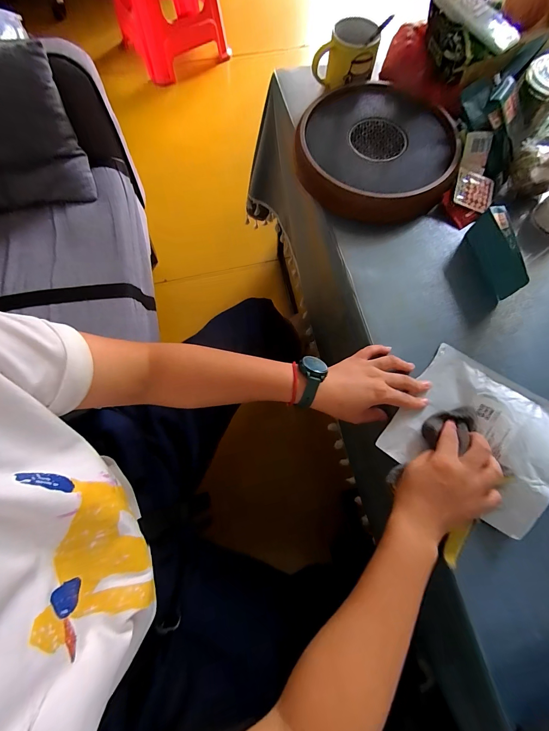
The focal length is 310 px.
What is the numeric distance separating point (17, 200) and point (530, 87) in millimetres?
1041

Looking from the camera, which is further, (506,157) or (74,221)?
(74,221)

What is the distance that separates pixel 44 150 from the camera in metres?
0.692

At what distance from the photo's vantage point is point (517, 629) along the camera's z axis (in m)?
0.382

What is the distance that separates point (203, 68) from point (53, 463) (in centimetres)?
200.5

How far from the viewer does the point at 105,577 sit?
0.914 ft

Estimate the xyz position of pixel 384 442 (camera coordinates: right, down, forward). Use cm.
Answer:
(14.2, 9.9, 39.7)

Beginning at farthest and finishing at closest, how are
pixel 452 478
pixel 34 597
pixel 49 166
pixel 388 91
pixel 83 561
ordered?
pixel 49 166, pixel 388 91, pixel 452 478, pixel 83 561, pixel 34 597

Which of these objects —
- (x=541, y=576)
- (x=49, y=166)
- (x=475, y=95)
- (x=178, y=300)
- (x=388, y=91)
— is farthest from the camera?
(x=178, y=300)

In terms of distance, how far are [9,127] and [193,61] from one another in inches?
50.90

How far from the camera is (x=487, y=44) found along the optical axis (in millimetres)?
494

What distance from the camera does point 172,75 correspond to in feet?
4.656

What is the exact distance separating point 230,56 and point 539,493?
203.9 centimetres

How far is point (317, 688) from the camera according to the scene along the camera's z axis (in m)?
0.257

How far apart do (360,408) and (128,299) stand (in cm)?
58.5

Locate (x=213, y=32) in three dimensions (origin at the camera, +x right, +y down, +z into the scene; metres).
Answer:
(-0.270, -1.471, 1.356)

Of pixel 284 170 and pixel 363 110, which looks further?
pixel 284 170

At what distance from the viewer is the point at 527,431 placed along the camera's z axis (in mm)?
365

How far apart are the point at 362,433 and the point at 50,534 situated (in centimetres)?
59.3

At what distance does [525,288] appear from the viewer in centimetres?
47.0

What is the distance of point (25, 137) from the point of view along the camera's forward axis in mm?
667

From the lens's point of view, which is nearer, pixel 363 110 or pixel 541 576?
pixel 541 576

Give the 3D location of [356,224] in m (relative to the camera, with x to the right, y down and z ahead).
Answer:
(0.138, -0.238, 0.518)
